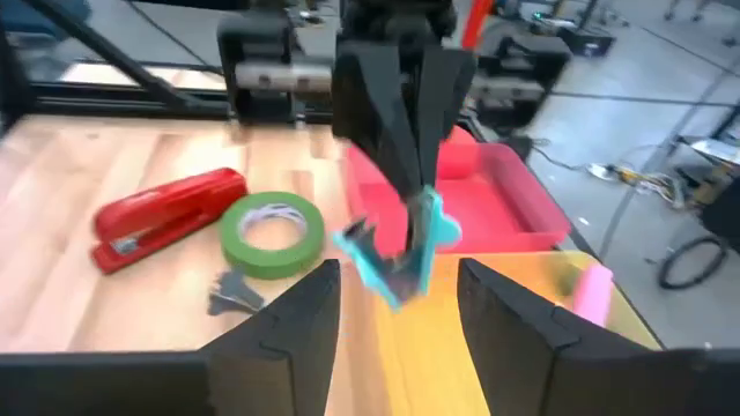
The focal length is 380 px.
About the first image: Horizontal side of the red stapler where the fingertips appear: right
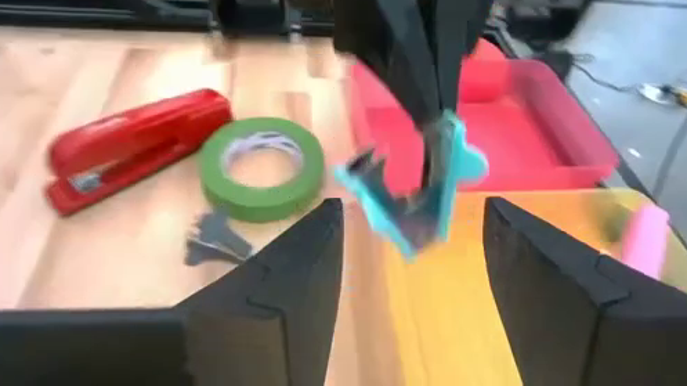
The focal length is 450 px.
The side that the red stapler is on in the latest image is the left.
